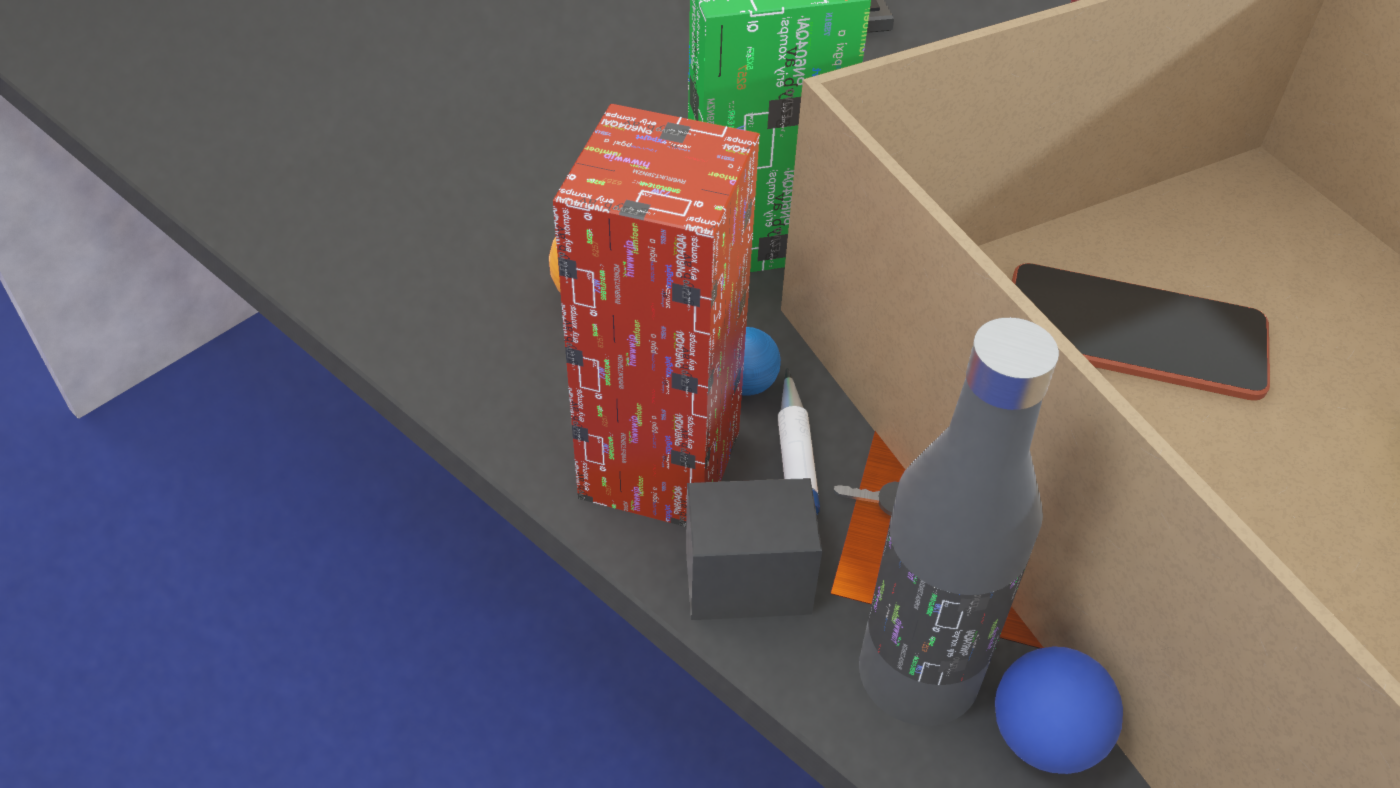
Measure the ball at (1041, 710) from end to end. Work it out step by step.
True span ≈ 5.5 cm
Edges: (996, 710), (1122, 710)
Apparent span = 1122 − 996 = 126 px
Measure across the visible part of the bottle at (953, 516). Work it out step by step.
True span ≈ 5.7 cm
Edges: (896, 498), (1033, 543)
Apparent span = √((1033 − 896)² + (543 − 498)²) = 144 px
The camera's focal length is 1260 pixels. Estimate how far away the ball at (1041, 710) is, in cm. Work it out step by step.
Distance from the camera = focal length × true span / apparent span = 1260 × 5.5 / 126 = 55.0 cm
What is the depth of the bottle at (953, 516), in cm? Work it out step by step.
Distance from the camera = focal length × true span / apparent span = 1260 × 5.7 / 144 = 49.9 cm
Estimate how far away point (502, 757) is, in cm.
123.3
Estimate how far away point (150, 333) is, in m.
1.521
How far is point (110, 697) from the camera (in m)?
1.267
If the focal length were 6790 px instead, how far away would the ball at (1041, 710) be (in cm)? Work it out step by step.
Distance from the camera = focal length × true span / apparent span = 6790 × 5.5 / 126 = 296.4 cm
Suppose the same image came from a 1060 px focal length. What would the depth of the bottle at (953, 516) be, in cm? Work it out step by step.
Distance from the camera = focal length × true span / apparent span = 1060 × 5.7 / 144 = 42.0 cm
